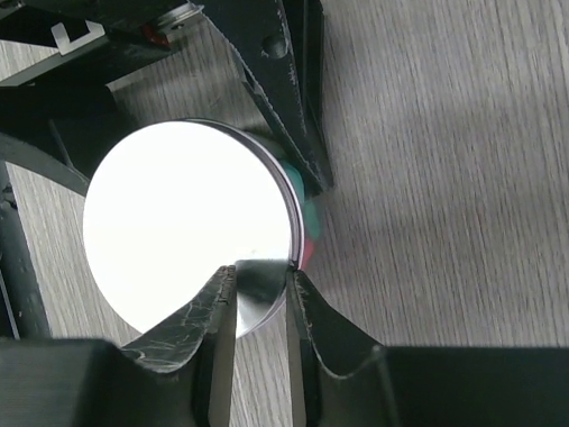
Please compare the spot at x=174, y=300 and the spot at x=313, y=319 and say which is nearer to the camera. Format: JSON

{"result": "spot at x=313, y=319"}

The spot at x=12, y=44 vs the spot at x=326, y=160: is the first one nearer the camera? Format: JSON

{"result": false}

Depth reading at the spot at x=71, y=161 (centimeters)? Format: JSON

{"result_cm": 17.3}

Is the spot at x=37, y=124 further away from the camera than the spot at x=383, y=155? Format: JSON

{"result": false}

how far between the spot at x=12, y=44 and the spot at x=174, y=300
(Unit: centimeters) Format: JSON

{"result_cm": 18.4}

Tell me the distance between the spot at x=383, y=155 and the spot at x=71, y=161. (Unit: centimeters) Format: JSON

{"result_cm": 13.1}

